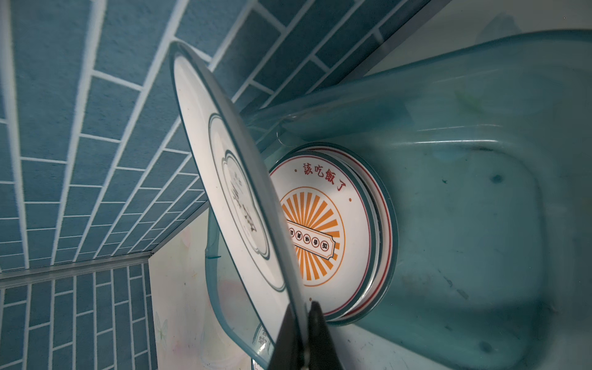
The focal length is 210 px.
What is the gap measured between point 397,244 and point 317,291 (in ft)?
0.33

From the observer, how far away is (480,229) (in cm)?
17.5

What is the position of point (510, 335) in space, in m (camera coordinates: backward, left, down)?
(-0.161, -0.164, 0.104)

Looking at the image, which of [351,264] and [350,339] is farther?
[350,339]

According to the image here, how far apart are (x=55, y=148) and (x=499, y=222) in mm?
453

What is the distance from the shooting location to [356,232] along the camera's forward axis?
0.666ft

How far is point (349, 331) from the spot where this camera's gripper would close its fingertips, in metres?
0.19

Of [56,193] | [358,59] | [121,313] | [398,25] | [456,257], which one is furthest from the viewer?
[121,313]

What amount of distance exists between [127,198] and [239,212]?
360mm

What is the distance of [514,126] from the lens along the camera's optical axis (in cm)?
16.2

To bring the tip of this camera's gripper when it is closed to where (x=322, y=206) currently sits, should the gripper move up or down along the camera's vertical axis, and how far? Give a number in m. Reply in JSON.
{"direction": "up", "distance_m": 0.036}

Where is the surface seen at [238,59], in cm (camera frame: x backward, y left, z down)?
(-21.4, 6.3, -12.9)

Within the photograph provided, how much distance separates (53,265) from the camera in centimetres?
57.1

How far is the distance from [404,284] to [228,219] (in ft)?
0.59

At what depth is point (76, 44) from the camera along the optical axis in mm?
163

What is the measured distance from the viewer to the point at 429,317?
0.20m

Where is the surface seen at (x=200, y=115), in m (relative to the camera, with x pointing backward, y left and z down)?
(-0.126, 0.061, -0.044)

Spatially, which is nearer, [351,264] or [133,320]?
[351,264]

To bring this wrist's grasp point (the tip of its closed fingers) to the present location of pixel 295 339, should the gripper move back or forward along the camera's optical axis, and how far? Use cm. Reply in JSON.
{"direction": "back", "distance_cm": 2.6}

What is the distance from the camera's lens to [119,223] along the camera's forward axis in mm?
473

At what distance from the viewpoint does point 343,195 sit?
0.696 feet

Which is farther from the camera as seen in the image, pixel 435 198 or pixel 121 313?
pixel 121 313

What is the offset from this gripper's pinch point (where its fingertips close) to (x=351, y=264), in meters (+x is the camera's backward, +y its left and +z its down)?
(-0.112, -0.052, 0.016)

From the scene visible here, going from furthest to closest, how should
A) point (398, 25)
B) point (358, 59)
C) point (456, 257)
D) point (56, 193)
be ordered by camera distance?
point (56, 193) > point (358, 59) > point (398, 25) > point (456, 257)

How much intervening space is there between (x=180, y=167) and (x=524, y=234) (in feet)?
1.40

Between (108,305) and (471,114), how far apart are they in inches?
37.77

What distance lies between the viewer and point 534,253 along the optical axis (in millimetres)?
155
